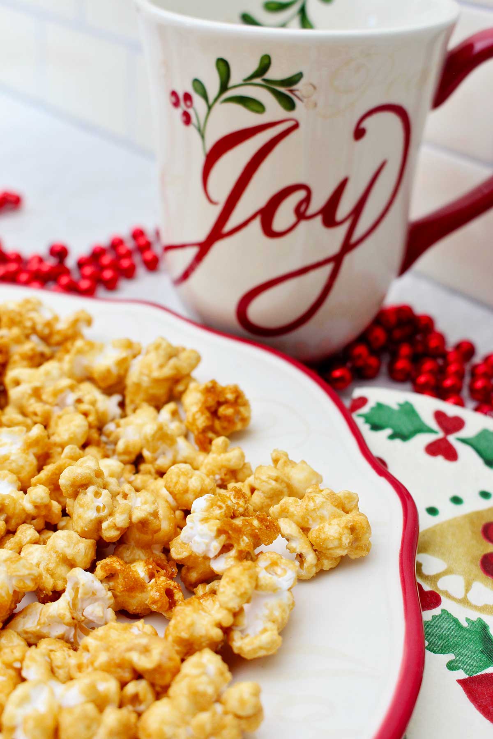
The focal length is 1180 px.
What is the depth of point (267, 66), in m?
0.39
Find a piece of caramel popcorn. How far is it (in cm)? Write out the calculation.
Location: (128, 654)
Endpoints: (79, 647), (179, 661)
Apparent span = √((179 - 79)² + (661 - 647)²) = 101 px
True span ≈ 2.8 cm
Distance from the camera = focal length · true span / apparent span = 1180 · 2.8 / 101 = 32.7 cm
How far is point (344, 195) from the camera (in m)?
0.42
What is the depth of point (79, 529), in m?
0.36
